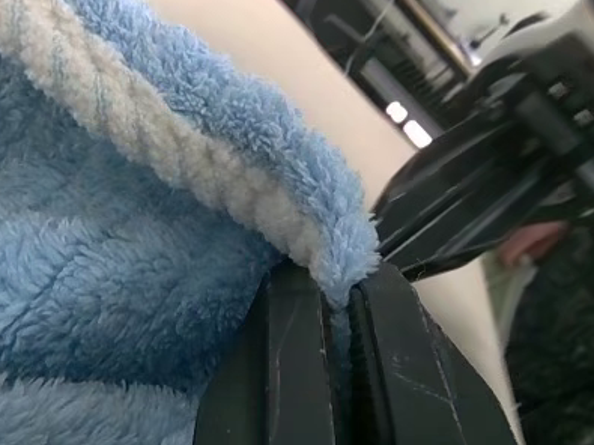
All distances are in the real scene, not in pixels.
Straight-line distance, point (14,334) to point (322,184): 4.6cm.
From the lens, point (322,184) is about 7.8cm away.
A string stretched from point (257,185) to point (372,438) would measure 3.6cm.
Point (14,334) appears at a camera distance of 7.8cm.
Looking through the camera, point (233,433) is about 6.1cm away.
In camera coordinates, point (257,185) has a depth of 8.1cm.
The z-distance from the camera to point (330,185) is 7.9cm.
